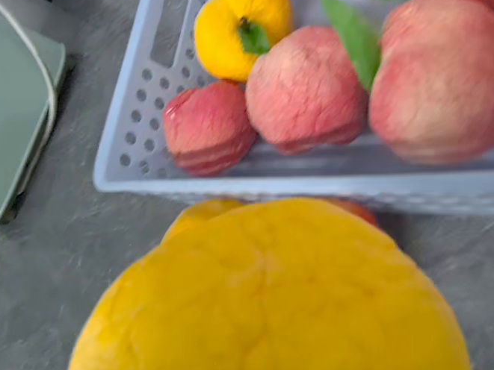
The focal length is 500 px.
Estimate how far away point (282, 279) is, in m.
0.07
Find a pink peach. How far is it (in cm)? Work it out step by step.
Pixel: (303, 87)
Opposite edges: (277, 43), (325, 143)
Span in pixels = √((325 − 277)² + (143 − 43)²) = 111 px
Physical span ≈ 5.7 cm
Distance from the camera = focal length × physical span / span in pixels = 500 × 5.7 / 111 = 25.7 cm
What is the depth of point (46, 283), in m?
0.49
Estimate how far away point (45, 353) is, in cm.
44.9
